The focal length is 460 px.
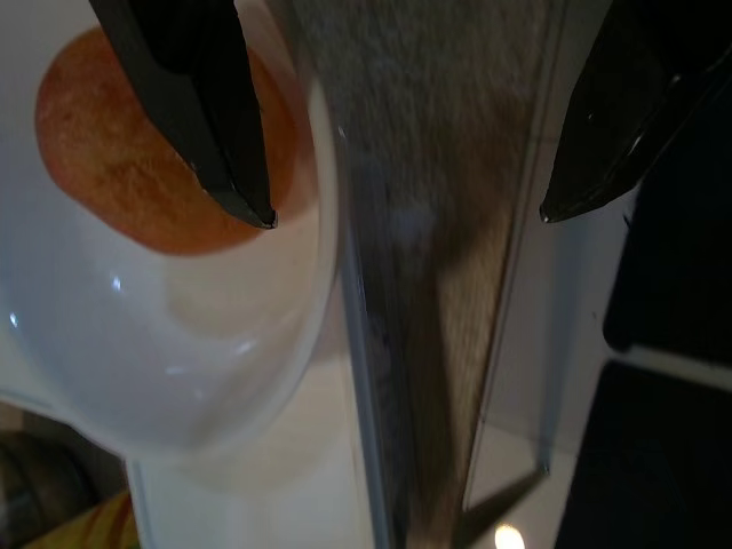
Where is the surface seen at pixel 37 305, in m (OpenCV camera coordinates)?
(-0.124, 0.009, 0.169)

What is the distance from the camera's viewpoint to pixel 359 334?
0.514ft

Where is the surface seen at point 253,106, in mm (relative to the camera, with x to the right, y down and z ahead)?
(-22, -35, 89)

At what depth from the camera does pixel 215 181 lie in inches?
3.27

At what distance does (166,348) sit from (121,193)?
7.3cm

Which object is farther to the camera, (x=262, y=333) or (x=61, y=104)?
(x=262, y=333)

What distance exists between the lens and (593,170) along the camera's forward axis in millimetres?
87

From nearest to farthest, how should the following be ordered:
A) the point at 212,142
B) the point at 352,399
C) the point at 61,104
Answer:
the point at 212,142
the point at 61,104
the point at 352,399

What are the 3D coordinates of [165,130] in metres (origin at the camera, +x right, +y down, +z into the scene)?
(-0.033, -0.024, 0.073)

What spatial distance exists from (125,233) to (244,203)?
0.187 ft

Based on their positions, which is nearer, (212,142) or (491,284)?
(212,142)

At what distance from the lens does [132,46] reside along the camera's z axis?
60 millimetres

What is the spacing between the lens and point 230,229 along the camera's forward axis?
12.6 cm

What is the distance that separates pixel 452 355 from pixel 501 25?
131mm

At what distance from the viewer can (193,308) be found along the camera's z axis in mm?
171

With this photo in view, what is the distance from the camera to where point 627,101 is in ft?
0.24

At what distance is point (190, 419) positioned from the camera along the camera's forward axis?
0.16 metres

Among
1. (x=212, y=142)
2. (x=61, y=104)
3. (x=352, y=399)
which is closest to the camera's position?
(x=212, y=142)

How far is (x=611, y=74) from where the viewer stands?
0.08 m

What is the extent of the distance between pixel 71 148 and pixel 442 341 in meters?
0.15

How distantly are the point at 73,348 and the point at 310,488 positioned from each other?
0.353ft

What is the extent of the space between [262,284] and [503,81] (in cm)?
11.1
